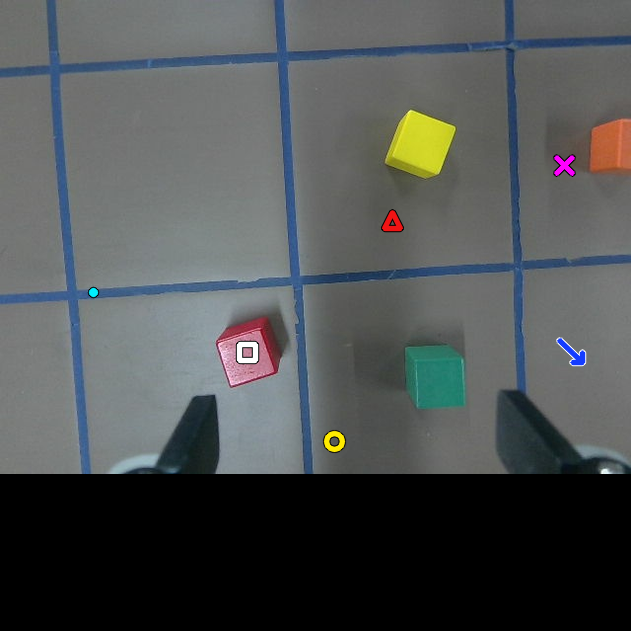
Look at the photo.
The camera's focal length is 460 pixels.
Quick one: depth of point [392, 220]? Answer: Approximately 49.4 centimeters.
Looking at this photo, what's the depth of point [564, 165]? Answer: Close to 49.6 centimeters.
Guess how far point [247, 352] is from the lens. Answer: The camera is 44.2 centimeters from point [247, 352].
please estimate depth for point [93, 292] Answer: Estimated at 48.7 centimeters.
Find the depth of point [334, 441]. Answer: It's 50.1 centimeters away.
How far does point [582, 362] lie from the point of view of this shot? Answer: 50.6 centimeters or so.
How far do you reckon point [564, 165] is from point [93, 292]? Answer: Around 52.6 centimeters.
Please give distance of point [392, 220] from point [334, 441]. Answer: That's roughly 25.0 centimeters.
